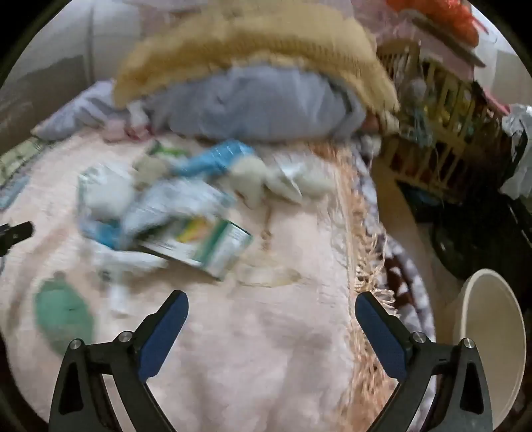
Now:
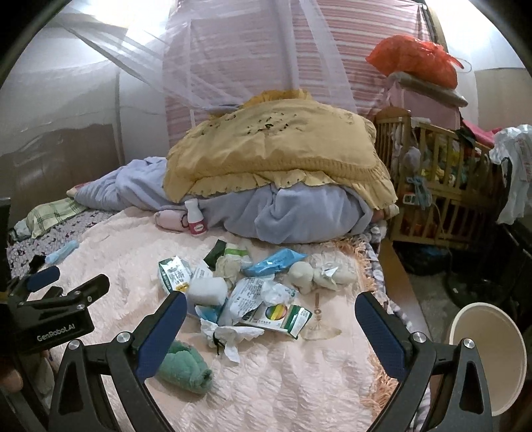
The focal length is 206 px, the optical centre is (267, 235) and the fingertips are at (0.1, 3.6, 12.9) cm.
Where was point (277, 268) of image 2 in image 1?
[215, 166]
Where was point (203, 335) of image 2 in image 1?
[90, 265]
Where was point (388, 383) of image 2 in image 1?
[374, 393]
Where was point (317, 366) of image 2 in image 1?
[246, 342]
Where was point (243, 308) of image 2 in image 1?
[143, 223]
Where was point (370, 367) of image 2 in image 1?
[347, 356]
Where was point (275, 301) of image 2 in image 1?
[189, 210]
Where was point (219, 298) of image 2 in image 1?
[114, 208]
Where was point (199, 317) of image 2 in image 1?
[92, 238]
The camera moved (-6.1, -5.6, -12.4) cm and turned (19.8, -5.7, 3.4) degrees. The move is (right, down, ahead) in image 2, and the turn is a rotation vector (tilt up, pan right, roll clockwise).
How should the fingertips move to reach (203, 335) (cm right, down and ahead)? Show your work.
Match in image 1: (90, 265)
Lens distortion: too large to triangulate
Depth ≈ 26.5 cm
Right of the camera ≈ -9.3 cm
Down from the camera ≈ 14.6 cm
From the fingertips = (right, down, depth) − fingertips = (-9.3, 14.6, 26.5) − (0.1, 3.6, 12.9) = (-9.4, 11.0, 13.6) cm
Between the fingers? no
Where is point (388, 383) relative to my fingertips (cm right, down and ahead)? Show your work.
Match in image 1: (374, 393)
Lens distortion: significant, but it mostly cancels in the depth
Corrected for the turn = (374, 393) rotated by (-19.8, 5.7, -3.4) degrees = (481, 568)
Shift in y = 568 − 383 = 185 px
Pixels from centre = 568 − 235 = 333 px
Depth = (focal length × move down − pixels from centre × move ahead) ÷ shift = (206 × (-5.6) − 333 × (-12.4)) ÷ 185 = (-1153.6 − (-4129.2)) ÷ 185 = 2975.6 ÷ 185 = 16.1 cm
Right of the camera ≈ 14.1 cm
Down from the camera ≈ 17.4 cm
From the fingertips = (right, down, depth) − fingertips = (14.1, 17.4, 16.1) − (0.1, 3.6, 12.9) = (14.0, 13.8, 3.2) cm
Between the fingers? no
